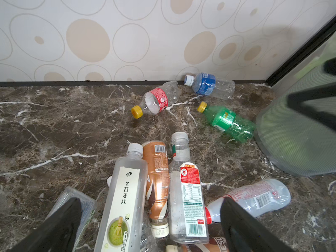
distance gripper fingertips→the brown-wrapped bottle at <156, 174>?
Approximately 0.19 metres.
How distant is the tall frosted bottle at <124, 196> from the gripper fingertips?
Approximately 0.13 metres.
